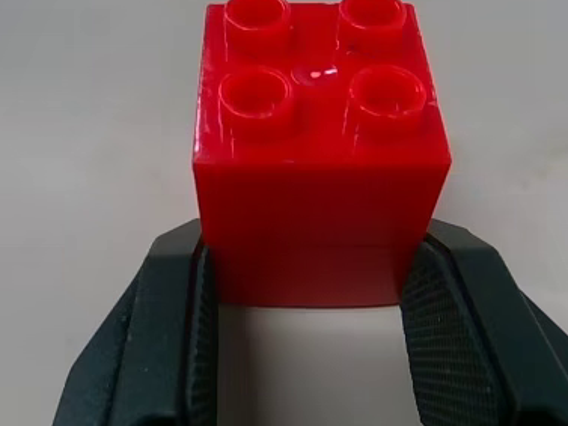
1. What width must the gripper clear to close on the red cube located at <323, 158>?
~3.1 cm
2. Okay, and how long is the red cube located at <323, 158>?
~4.6 cm
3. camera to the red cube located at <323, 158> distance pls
~7.2 cm
